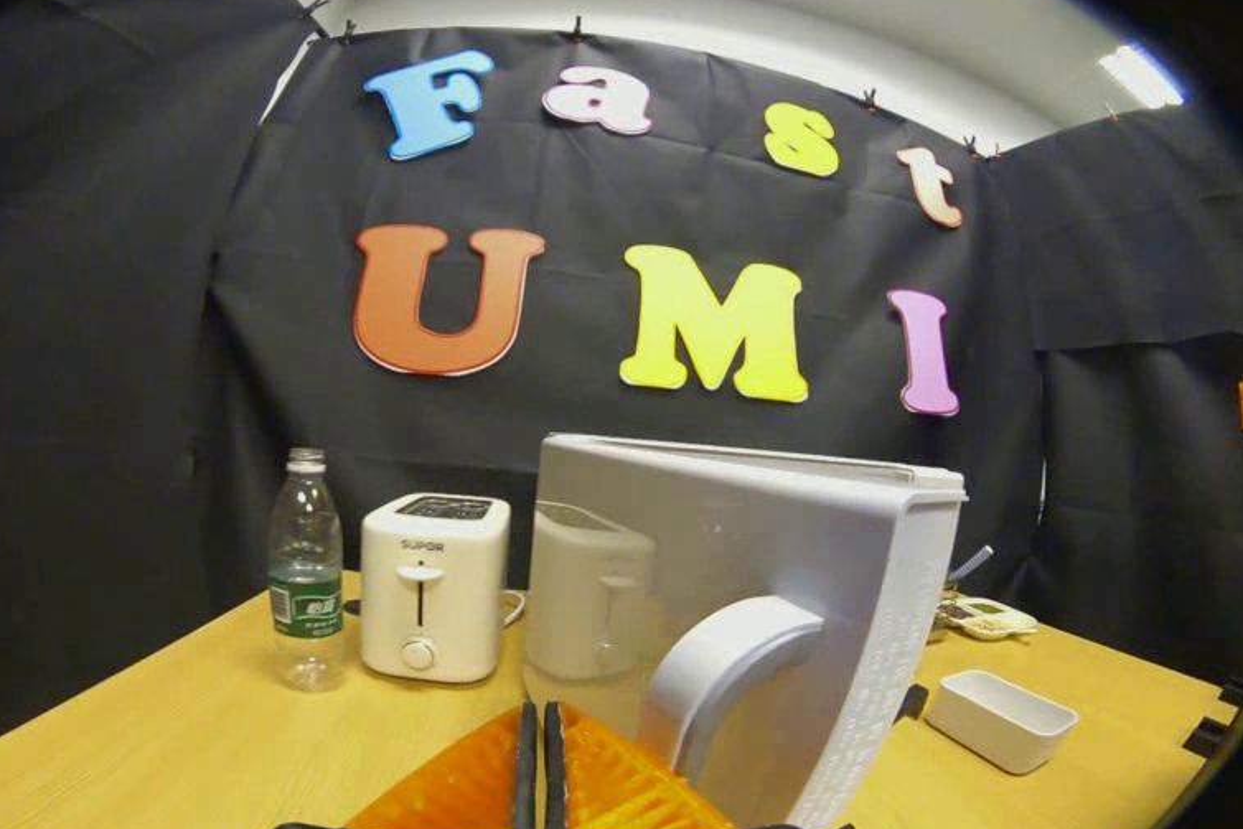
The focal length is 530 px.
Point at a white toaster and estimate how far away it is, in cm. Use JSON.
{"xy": [429, 534], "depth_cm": 39.4}
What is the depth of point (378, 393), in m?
0.742
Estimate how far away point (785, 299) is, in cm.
81.8
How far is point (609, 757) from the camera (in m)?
0.104
